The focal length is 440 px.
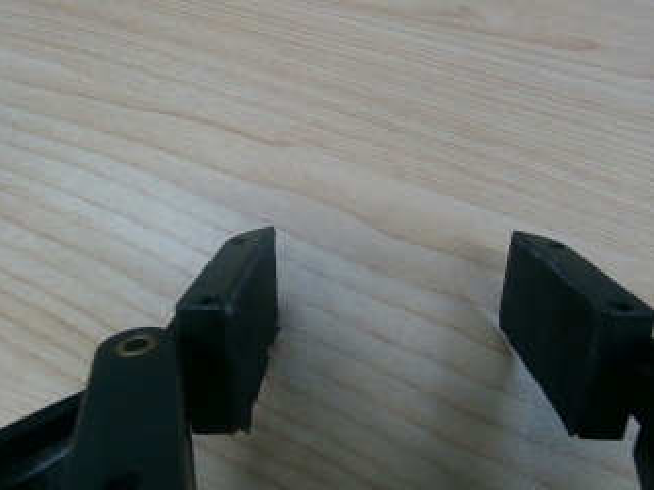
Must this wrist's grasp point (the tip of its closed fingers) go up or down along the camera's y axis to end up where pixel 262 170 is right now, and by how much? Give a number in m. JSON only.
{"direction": "up", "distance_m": 0.030}

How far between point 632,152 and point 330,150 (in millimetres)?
97

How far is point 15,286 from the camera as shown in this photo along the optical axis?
110mm

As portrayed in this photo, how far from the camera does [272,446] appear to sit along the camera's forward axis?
0.303ft

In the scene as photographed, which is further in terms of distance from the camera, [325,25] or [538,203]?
[325,25]

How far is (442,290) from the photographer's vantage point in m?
0.111

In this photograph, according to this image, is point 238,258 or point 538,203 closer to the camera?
point 238,258

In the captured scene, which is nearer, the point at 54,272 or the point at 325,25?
the point at 54,272

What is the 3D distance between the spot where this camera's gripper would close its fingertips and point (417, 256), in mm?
12

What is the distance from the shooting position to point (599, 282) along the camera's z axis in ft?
0.225

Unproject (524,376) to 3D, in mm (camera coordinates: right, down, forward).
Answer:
(46, 30, 100)

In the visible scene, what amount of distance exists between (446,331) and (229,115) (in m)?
0.093

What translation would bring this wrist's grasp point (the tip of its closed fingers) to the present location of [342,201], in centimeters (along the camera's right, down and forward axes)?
(-0.9, -2.1, 1.3)

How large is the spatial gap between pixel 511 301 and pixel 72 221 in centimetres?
11.1

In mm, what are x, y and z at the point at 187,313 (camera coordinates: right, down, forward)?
(-20, 10, 66)

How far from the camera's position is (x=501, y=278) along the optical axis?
11.3cm

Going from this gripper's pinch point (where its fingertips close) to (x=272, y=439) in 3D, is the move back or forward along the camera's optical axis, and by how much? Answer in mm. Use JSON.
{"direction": "back", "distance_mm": 19}

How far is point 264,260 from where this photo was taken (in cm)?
8.6

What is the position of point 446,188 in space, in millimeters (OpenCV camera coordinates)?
(35, -16, 128)

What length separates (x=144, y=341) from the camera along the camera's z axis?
66 mm

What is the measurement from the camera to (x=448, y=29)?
0.166 m

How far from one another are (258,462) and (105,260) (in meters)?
0.063

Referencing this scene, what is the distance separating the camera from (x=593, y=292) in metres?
0.065

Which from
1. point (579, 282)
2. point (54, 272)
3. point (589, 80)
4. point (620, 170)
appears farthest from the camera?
point (589, 80)

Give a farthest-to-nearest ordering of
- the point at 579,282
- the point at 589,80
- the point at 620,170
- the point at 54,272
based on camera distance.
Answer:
the point at 589,80, the point at 620,170, the point at 54,272, the point at 579,282

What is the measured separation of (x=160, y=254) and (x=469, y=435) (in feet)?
0.280

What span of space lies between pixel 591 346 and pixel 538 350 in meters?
0.014
